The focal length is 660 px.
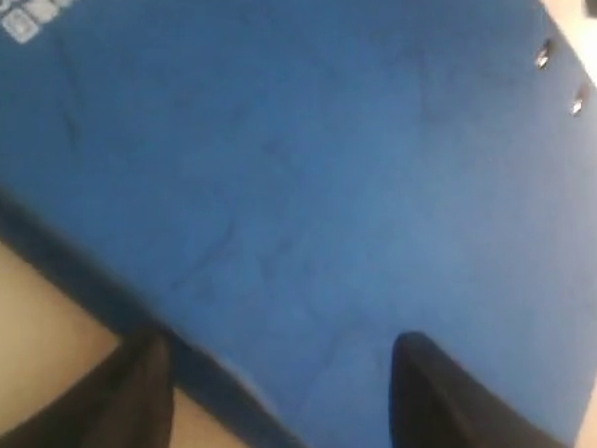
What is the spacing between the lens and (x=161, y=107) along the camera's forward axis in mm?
128

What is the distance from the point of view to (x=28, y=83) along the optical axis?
0.113m

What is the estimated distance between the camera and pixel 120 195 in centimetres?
12.0

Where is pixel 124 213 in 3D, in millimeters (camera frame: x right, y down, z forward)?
(-32, -2, 120)

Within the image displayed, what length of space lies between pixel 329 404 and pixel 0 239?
0.074 meters

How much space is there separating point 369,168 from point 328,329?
0.041 meters

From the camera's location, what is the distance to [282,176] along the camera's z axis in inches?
5.65

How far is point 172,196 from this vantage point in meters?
0.126

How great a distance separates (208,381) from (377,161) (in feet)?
0.222

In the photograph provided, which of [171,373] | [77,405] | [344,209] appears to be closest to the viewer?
[77,405]

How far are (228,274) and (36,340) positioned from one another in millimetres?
37

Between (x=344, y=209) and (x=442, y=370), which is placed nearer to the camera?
(x=442, y=370)

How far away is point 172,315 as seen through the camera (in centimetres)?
12.2

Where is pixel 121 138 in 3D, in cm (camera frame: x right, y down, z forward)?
(-3.3, -1.6, 12.2)

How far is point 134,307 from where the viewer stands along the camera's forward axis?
0.396 feet

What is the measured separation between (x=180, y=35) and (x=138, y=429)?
7.7cm

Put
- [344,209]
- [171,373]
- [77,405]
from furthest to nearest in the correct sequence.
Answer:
1. [344,209]
2. [171,373]
3. [77,405]

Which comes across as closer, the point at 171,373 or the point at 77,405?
the point at 77,405

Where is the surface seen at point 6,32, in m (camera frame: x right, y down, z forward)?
(-0.049, -0.032, 0.112)

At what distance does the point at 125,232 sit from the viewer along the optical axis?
0.119 meters

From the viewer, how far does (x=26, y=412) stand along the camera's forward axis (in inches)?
4.74
